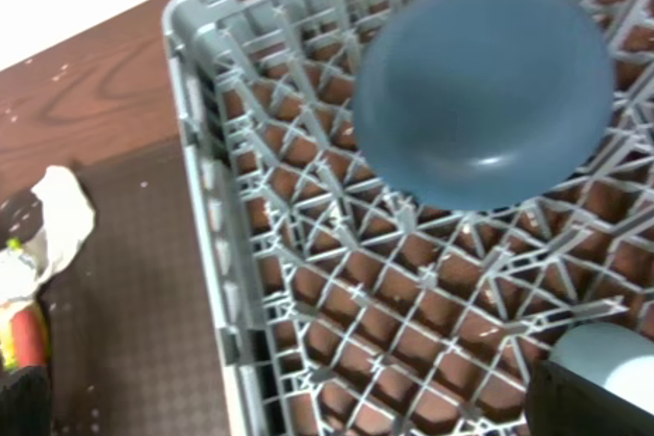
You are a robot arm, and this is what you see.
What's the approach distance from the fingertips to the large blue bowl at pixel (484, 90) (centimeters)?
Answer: 26.7 centimeters.
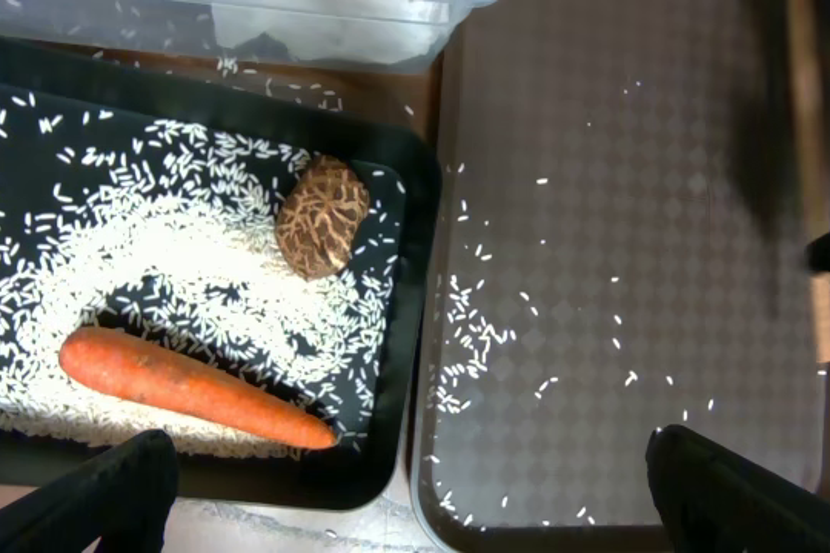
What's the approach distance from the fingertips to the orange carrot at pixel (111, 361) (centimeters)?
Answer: 11.6 centimeters.
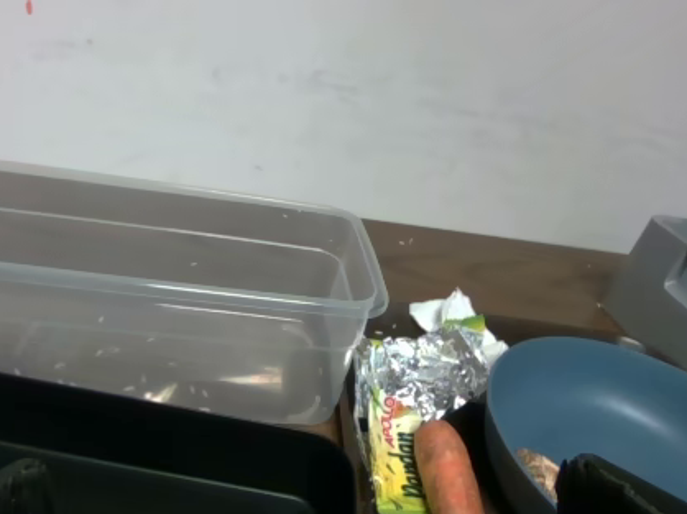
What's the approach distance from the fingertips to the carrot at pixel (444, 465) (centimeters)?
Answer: 15.1 centimeters.
